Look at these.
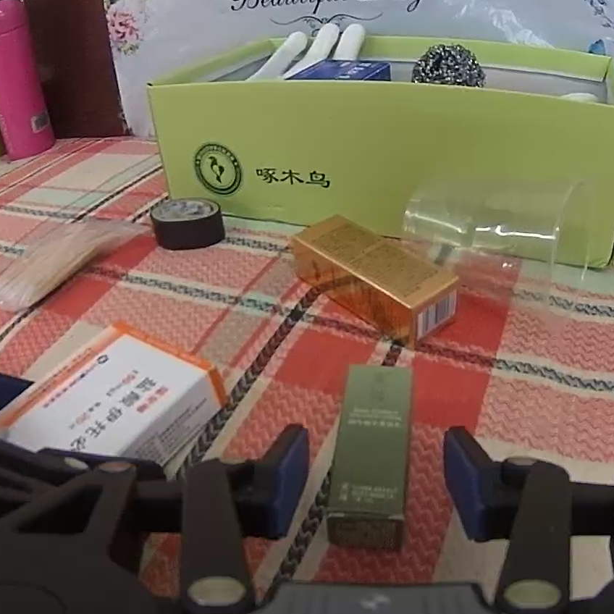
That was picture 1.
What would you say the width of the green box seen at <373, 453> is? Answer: 2.2 centimetres
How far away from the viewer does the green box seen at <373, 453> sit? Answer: 15.2 centimetres
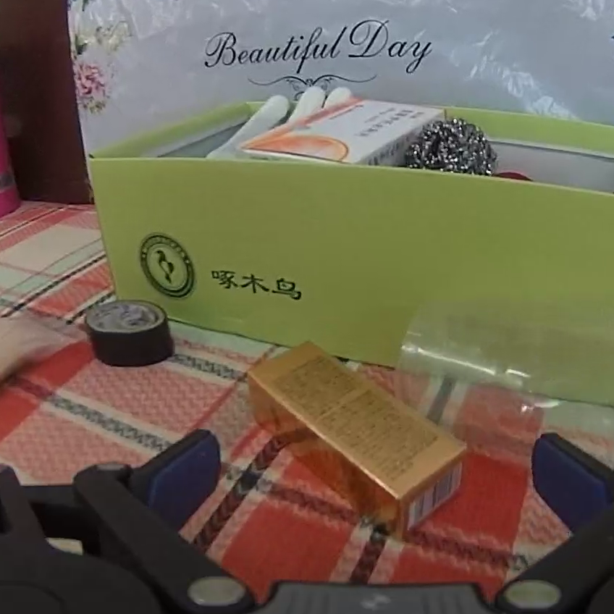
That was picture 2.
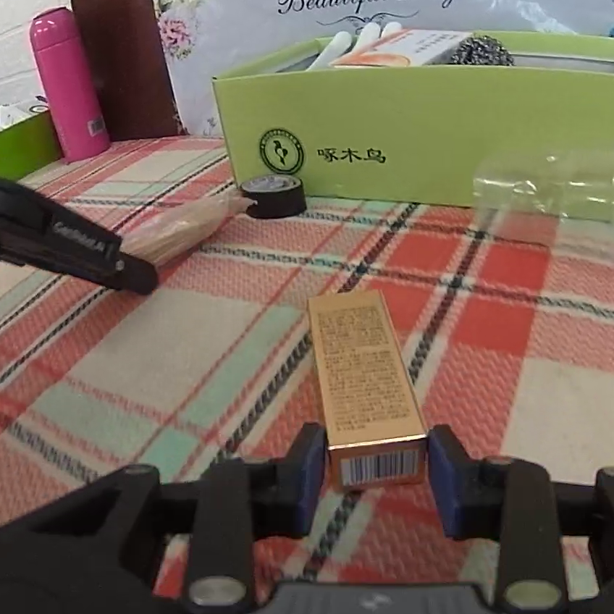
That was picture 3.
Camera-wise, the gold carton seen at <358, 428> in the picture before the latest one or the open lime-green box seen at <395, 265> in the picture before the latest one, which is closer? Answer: the gold carton
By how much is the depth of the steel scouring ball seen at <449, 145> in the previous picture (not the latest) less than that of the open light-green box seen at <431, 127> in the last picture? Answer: 6.6 centimetres
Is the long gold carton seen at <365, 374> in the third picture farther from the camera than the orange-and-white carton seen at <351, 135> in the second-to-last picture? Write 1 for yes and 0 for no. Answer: 0
